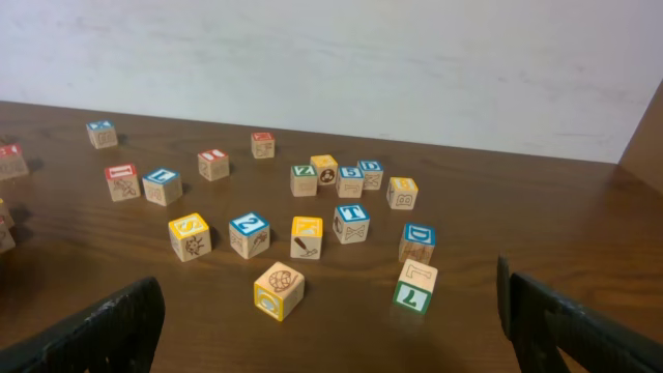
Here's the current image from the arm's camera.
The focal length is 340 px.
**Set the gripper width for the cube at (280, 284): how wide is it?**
3.8 centimeters

